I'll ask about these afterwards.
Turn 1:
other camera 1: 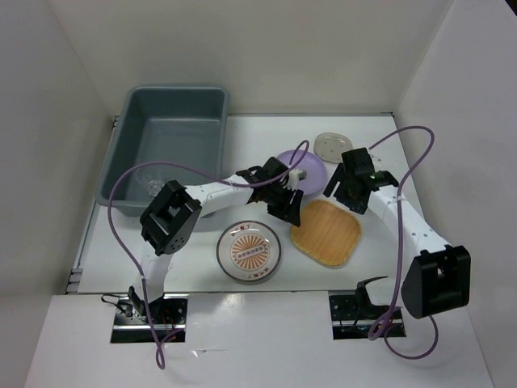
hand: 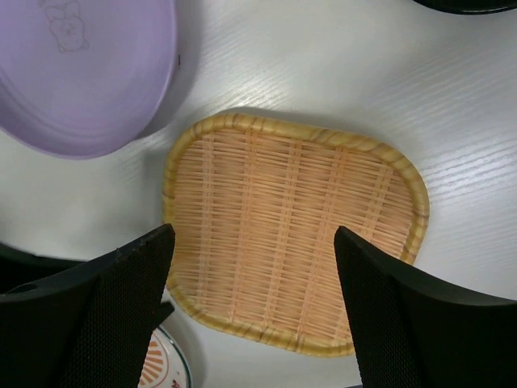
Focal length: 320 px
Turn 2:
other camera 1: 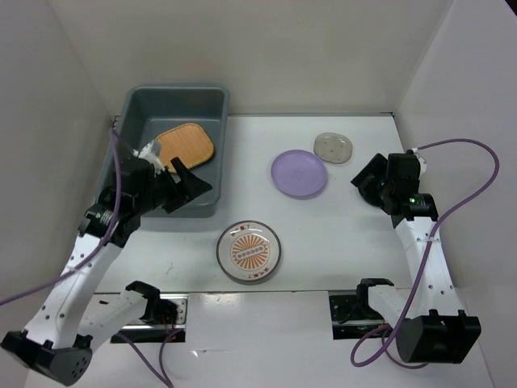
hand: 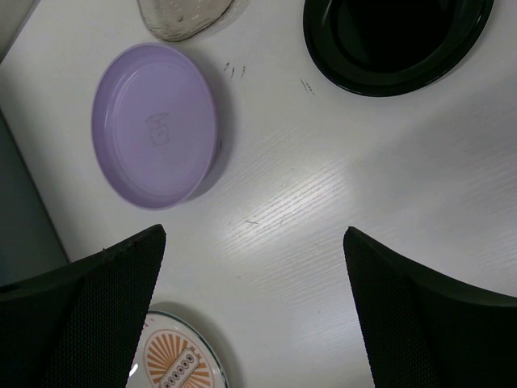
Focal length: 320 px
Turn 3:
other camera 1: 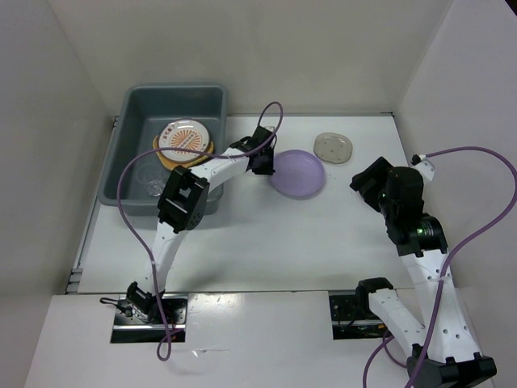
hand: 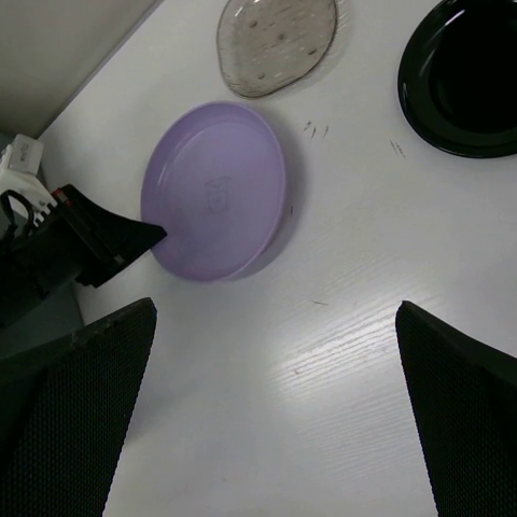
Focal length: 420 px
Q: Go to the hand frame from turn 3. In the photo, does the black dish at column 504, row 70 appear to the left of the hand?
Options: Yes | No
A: No
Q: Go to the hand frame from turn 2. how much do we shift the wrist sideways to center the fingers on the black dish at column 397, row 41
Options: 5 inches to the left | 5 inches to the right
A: 5 inches to the right
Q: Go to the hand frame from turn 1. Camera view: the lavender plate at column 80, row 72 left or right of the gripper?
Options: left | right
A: left
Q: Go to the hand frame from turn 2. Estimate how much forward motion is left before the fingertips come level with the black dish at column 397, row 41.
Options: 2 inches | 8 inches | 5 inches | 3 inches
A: 8 inches
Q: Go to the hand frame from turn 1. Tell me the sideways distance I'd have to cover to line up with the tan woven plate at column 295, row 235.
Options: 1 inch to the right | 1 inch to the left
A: 1 inch to the right
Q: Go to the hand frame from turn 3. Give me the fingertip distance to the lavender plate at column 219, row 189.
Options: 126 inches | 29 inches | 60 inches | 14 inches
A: 14 inches
